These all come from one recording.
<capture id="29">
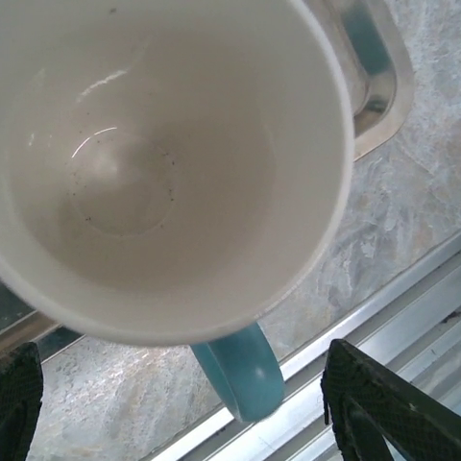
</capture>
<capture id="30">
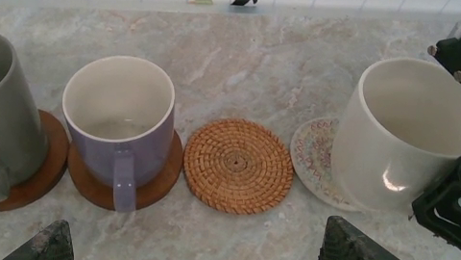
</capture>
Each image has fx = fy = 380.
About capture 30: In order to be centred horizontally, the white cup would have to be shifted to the left.
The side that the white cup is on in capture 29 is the left.
